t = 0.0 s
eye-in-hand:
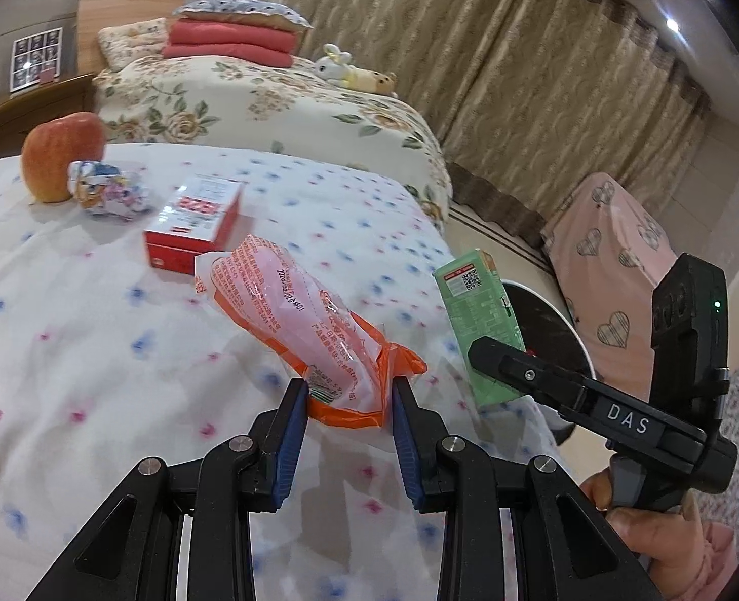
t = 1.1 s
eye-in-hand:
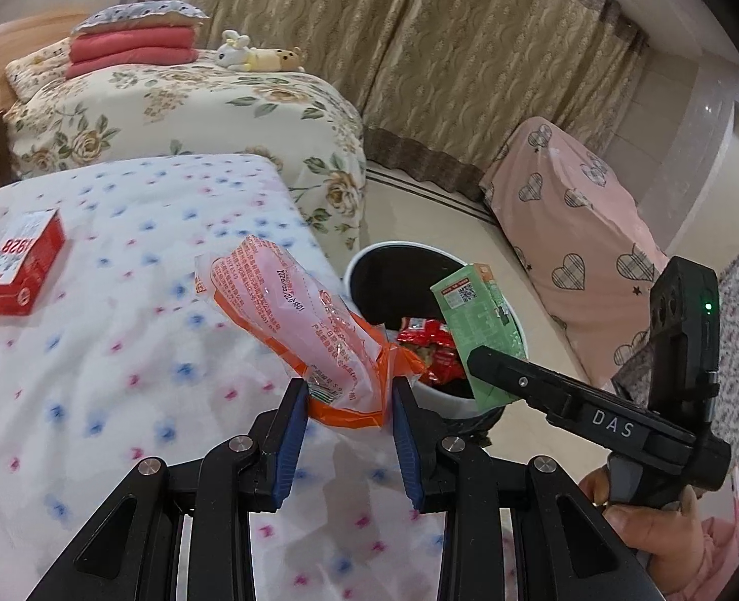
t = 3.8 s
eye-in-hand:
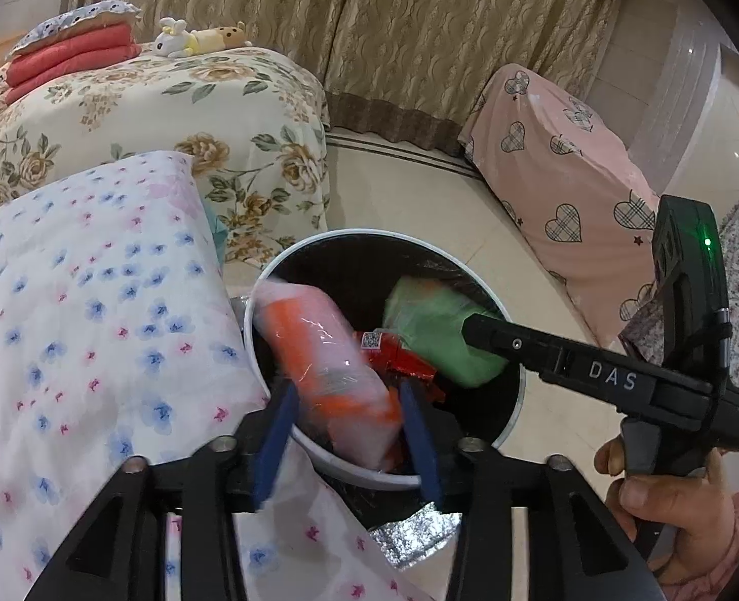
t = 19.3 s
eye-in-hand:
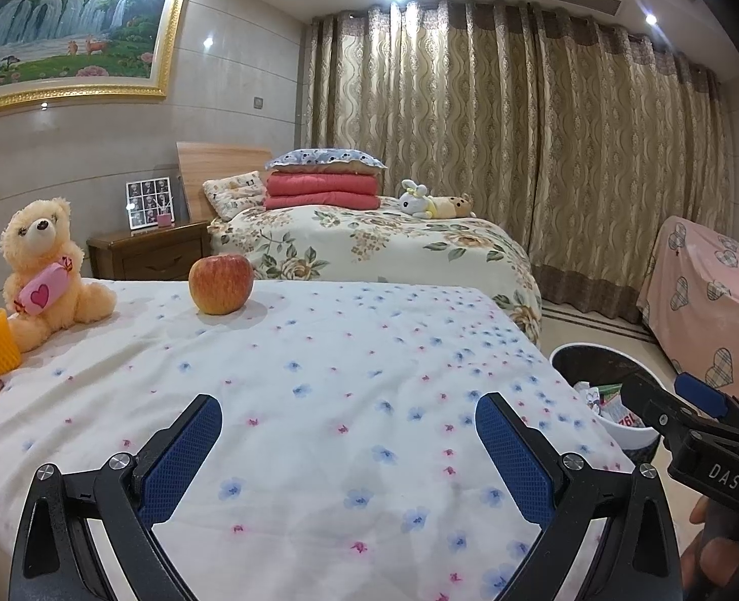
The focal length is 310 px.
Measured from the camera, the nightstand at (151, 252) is 107.2 centimetres away.
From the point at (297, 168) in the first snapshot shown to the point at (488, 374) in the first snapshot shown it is 30.6 centimetres.
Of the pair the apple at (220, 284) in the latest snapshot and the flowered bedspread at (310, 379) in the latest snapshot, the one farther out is the apple.
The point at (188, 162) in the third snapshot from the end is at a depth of 29.2 centimetres.
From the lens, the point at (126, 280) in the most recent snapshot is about 97.9 centimetres away.
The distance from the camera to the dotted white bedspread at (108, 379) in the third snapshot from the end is 11.8 centimetres.
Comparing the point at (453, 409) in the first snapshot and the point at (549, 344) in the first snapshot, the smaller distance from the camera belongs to the point at (453, 409) in the first snapshot.
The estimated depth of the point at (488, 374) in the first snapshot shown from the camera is 15.4 centimetres.
